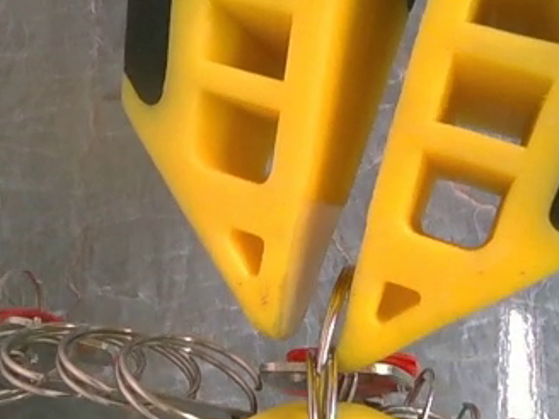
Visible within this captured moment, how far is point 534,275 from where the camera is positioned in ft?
0.243

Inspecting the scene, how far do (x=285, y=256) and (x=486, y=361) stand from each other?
19.7cm

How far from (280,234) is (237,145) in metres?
0.015

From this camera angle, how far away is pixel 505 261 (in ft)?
0.243

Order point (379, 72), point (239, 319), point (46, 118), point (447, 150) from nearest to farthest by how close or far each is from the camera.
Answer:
point (447, 150)
point (379, 72)
point (239, 319)
point (46, 118)

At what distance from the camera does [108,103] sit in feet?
1.003

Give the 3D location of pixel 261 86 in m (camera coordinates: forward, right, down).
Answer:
(0.078, -0.002, -0.014)

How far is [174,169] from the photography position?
0.283ft

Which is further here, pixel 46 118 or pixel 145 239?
pixel 46 118

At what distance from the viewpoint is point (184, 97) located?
0.271ft

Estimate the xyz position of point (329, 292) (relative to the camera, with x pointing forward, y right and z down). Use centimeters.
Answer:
(26.7, 2.0, 3.3)

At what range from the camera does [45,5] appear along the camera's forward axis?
331mm

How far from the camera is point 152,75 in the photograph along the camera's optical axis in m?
0.083

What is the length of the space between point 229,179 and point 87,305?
0.192m

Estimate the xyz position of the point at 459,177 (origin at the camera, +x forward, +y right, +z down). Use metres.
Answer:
(0.077, 0.021, -0.004)

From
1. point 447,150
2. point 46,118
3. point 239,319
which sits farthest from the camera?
point 46,118

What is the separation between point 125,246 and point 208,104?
198 mm

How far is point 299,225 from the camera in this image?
0.272ft

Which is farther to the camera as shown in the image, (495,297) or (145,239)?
(145,239)

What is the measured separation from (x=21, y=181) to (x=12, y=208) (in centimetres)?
1.3

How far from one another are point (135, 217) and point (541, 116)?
22.8 cm

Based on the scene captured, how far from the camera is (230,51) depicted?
0.277ft

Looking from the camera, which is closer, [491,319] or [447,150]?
[447,150]
